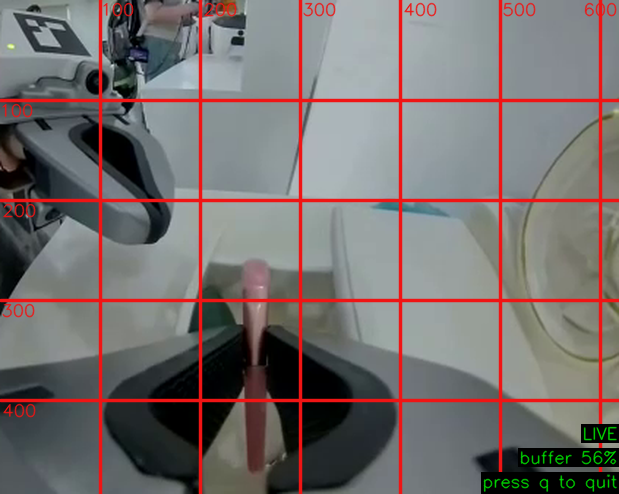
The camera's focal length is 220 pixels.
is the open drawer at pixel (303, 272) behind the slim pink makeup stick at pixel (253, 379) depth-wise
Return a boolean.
True
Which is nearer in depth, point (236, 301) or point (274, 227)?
Point (236, 301)
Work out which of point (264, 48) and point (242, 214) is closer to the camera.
Point (242, 214)
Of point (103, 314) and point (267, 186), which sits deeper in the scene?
Point (267, 186)
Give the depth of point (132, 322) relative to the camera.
Approximately 5.7 in
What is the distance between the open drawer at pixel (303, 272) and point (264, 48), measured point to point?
Approximately 28.4 in
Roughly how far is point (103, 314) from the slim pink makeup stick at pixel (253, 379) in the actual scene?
Approximately 5.8 in
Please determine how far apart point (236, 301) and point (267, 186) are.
Approximately 33.1 in
